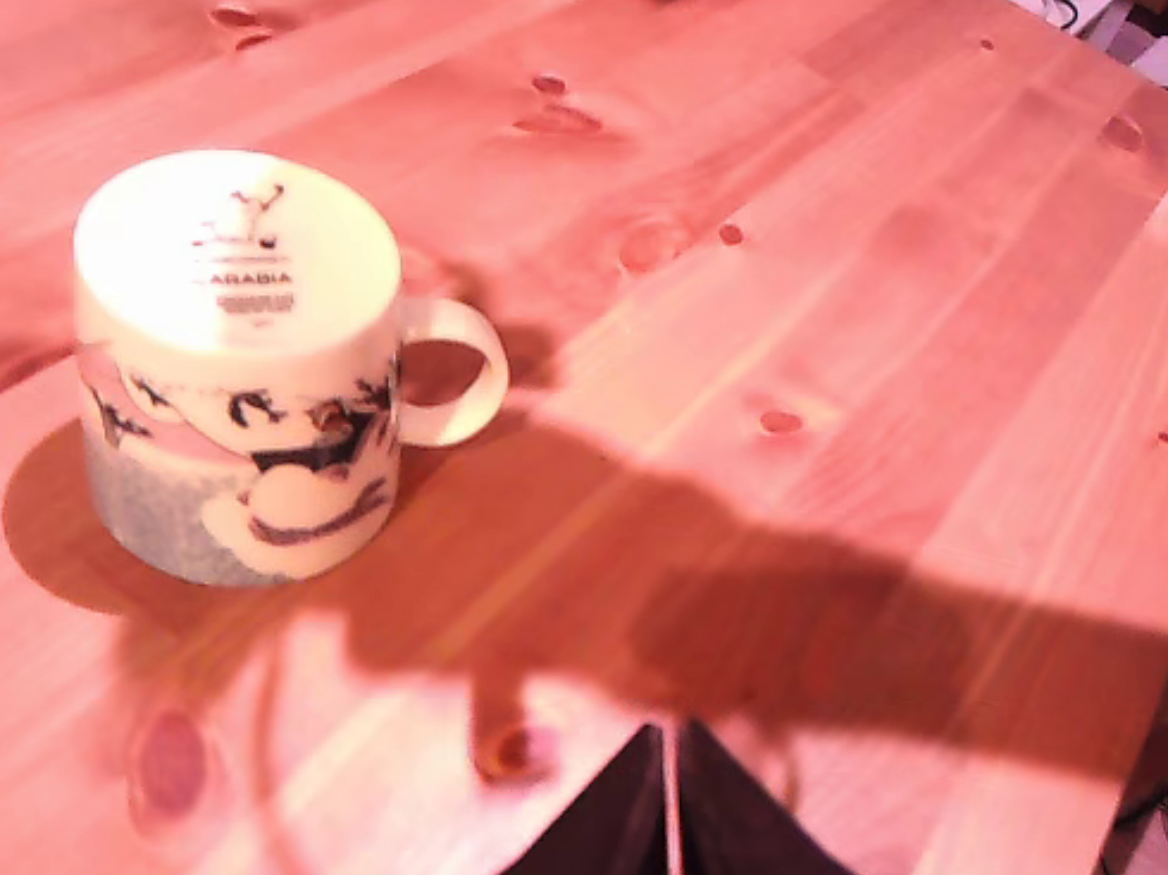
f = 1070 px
Q: Before I pick it up, is the cup wider than 20 cm? (Y/N)
A: N
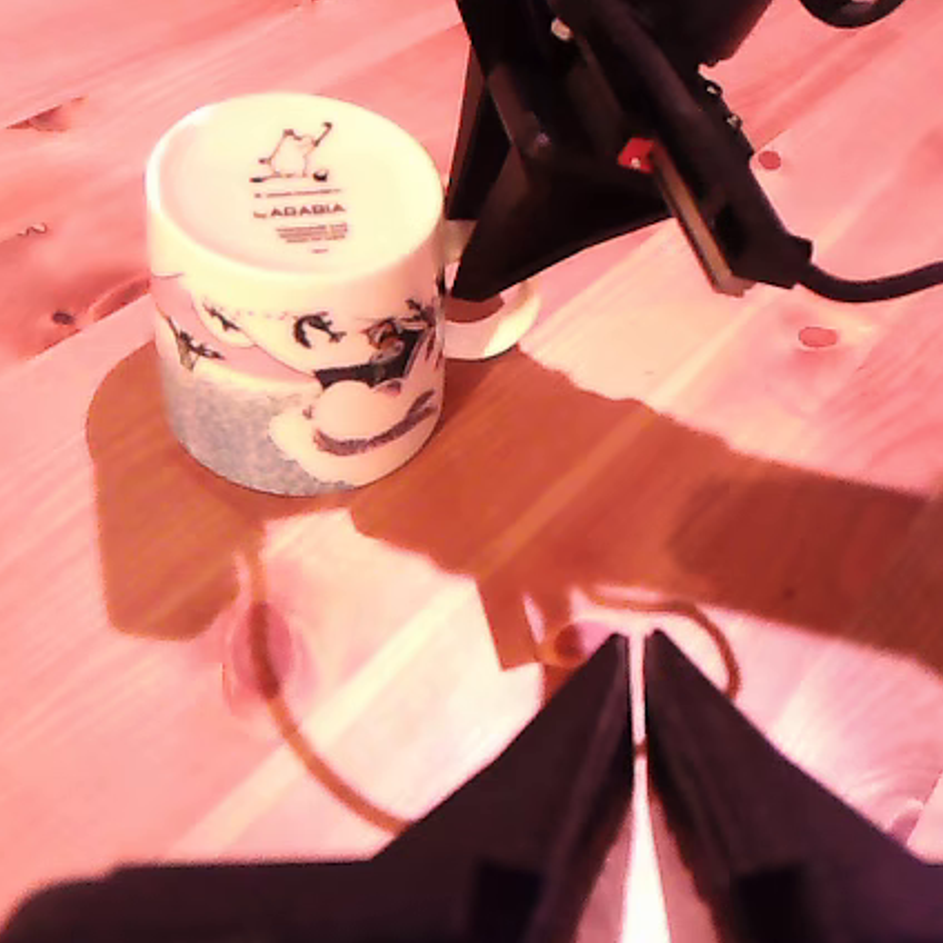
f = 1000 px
Q: Before I pick it up, is the coffee cup wider than 16 cm? (Y/N)
A: N
